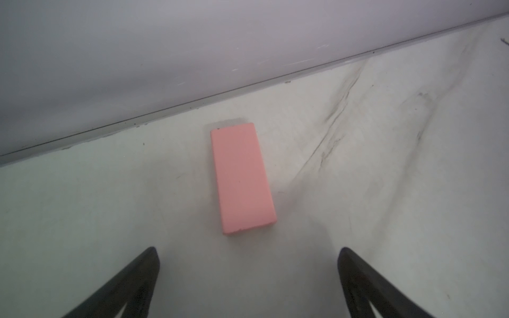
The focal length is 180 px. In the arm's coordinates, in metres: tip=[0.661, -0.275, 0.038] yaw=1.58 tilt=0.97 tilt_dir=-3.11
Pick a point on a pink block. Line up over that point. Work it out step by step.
Pink block: pixel (246, 204)
Spot straight below the gripper: (248, 260)
Offset right in the image ~ 0.000 m
Offset up in the image ~ 0.024 m
Image right, in the arm's axes = (cos(yaw), sin(yaw)) = (cos(1.58), sin(1.58)) = (-0.009, 1.000)
Image up, in the arm's axes = (-sin(yaw), cos(yaw)) = (-1.000, -0.009)
Move = offset right * image right + offset up * image up = 0.000 * (-0.009, 1.000) + 0.024 * (-1.000, -0.009) = (-0.024, 0.000) m
Target = tip + move = (0.661, -0.275) + (-0.024, 0.000) = (0.637, -0.275) m
Length of the move = sqrt((-0.024)**2 + 0.000**2) = 0.024 m
Lined up before moving (within 0.02 m)? 0.024 >= 0.02, so no
